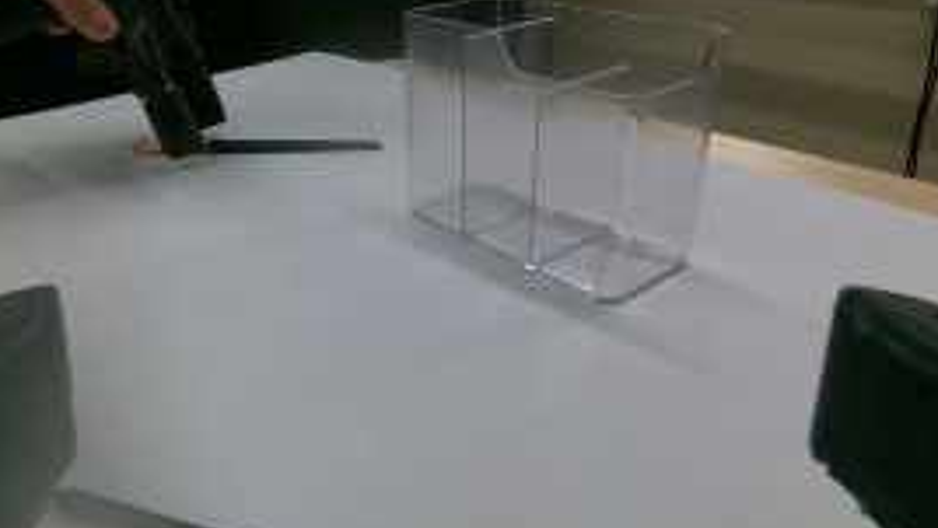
the box breadth: 12.8cm
distance from camera to the box: 28.7cm
